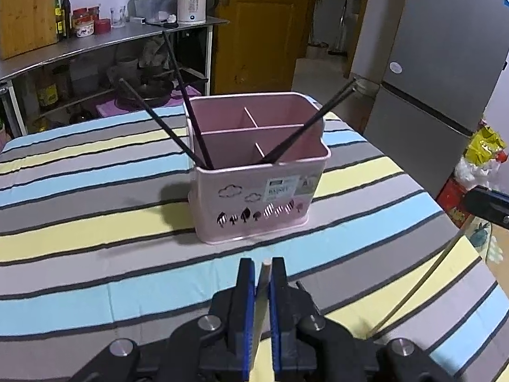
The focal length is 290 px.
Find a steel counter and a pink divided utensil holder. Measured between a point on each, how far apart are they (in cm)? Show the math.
Steel counter: pixel (75, 45), depth ~ 92.8 cm
Pink divided utensil holder: pixel (259, 189), depth ~ 29.7 cm
Difference across the image ~ 102.3 cm
Depth difference = 92.8 - 29.7 = 63.1 cm
Total distance = sqrt(difference across the image**2 + depth difference**2) = sqrt(102.3**2 + 63.1**2) = 120.2 cm
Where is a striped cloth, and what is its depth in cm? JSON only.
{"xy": [78, 208], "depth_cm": 33.1}
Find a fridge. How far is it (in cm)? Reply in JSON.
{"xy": [440, 69], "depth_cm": 91.7}
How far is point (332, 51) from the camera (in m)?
3.61
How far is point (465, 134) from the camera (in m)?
0.96
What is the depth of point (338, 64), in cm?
335.2
